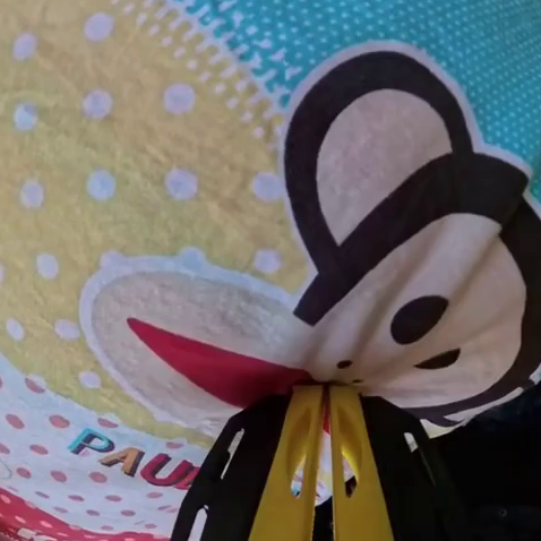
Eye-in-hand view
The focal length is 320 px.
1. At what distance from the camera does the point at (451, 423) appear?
~179 mm
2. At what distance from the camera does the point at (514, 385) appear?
~157 mm
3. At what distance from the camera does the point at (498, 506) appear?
~299 mm
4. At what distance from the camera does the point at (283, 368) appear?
~145 mm
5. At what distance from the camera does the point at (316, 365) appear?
~148 mm
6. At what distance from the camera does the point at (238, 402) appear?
~151 mm
